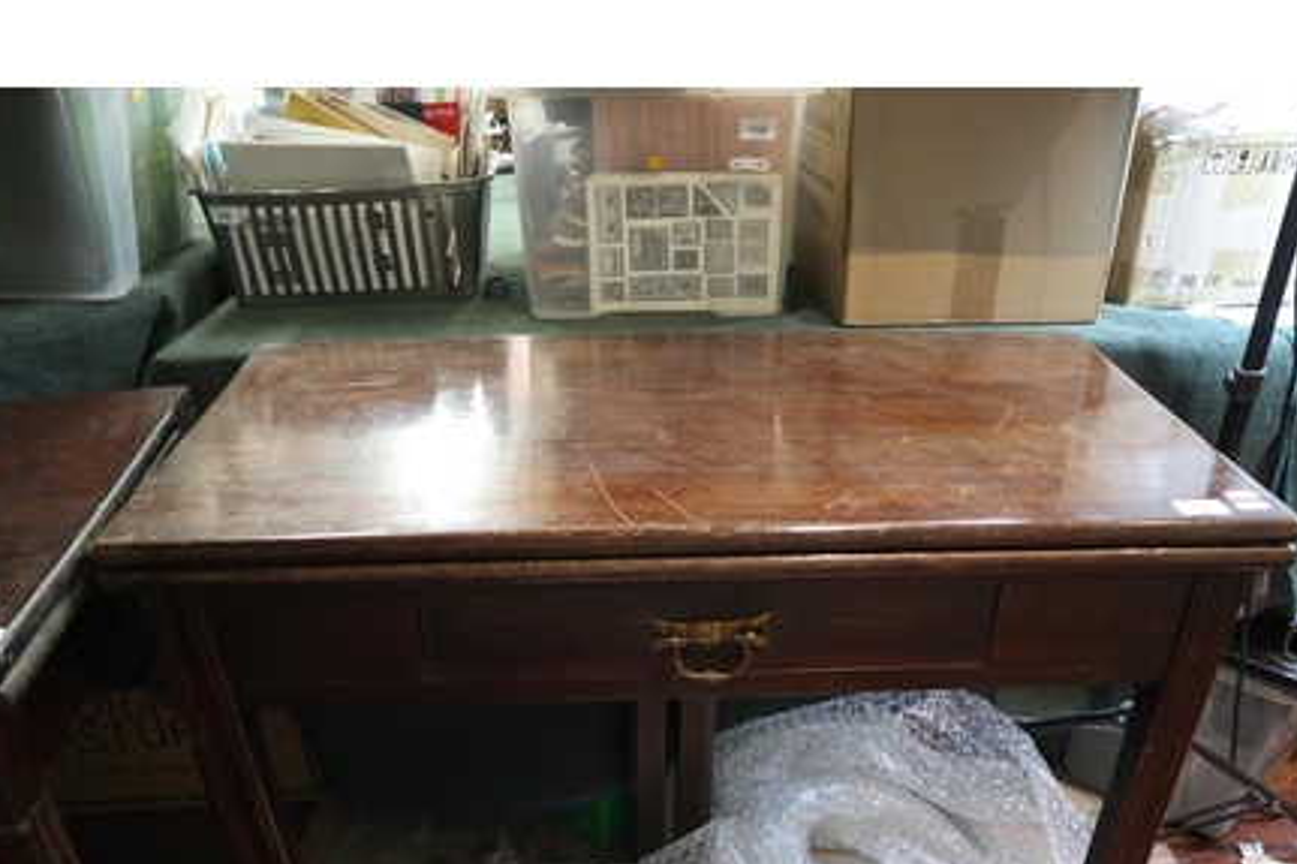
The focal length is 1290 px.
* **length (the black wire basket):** 0.30 meters.
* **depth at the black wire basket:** 1.44 meters.
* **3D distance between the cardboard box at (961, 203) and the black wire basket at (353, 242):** 0.66 meters.
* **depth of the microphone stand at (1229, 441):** 1.24 meters.
